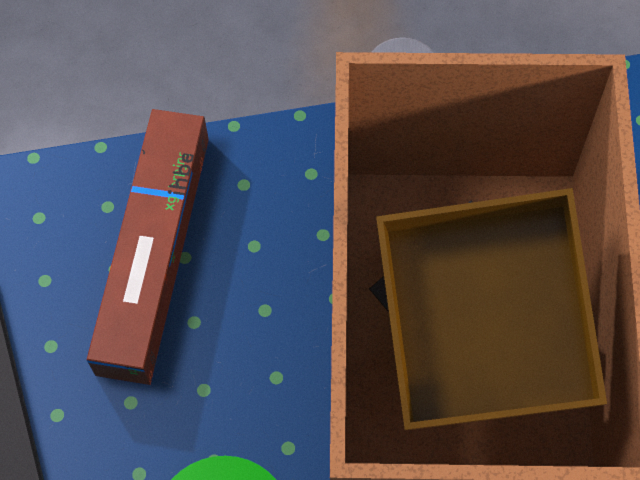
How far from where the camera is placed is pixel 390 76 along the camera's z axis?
0.900 meters

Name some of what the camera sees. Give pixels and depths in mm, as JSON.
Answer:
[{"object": "box", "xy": [149, 248], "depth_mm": 972}]

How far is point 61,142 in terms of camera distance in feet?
6.345

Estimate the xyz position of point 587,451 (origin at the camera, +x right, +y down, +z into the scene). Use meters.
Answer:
(0.197, 0.155, 0.939)

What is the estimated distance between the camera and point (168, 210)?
3.233 ft

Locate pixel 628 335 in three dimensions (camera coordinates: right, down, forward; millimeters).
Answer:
(199, 62, 824)

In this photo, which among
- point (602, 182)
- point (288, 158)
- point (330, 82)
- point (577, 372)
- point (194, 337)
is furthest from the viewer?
point (330, 82)

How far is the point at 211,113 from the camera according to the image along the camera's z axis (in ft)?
6.402

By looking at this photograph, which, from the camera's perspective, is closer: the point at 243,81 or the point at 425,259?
the point at 425,259

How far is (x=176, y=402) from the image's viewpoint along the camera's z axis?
3.157ft

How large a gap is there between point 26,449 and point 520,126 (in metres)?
0.438

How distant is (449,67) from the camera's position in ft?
2.913

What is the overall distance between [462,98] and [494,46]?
1101mm

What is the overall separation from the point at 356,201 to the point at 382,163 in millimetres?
37

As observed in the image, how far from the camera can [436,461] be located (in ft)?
3.076

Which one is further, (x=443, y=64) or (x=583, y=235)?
(x=583, y=235)

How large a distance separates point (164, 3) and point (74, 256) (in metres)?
1.096

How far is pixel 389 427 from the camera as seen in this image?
94.9 centimetres
